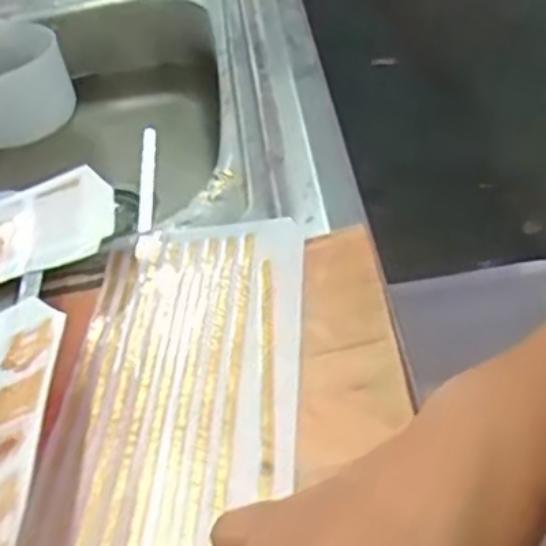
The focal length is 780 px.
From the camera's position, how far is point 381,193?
5.534 ft

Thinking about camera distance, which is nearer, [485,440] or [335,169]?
[485,440]

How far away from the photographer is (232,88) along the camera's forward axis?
638mm

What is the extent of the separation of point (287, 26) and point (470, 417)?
20.98 inches

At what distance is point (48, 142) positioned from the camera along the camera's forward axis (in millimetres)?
807

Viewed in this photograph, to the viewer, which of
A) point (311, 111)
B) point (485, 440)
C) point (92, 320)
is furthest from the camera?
point (311, 111)

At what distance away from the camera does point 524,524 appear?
22.8 cm

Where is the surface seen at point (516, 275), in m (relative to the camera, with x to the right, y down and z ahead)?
(0.323, 0.003, 1.016)

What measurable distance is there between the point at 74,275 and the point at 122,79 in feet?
1.318

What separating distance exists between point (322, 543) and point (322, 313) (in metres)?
0.199

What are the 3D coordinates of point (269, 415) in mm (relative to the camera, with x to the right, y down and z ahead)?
(-1, 70, 385)

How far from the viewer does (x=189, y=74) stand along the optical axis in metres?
0.832

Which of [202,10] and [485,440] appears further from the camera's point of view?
[202,10]

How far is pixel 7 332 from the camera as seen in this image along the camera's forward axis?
43.7 centimetres

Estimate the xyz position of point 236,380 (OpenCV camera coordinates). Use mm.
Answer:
(-18, 55, 407)

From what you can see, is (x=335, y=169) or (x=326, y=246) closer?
(x=326, y=246)

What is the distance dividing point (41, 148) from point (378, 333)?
1.703 ft

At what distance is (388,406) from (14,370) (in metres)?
0.193

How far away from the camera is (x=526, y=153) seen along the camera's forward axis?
1.883 meters

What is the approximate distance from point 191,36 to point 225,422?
0.534 metres

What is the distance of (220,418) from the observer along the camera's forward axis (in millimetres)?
388

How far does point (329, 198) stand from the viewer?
504 mm

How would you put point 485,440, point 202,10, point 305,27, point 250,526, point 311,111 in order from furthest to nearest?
point 202,10 → point 305,27 → point 311,111 → point 250,526 → point 485,440
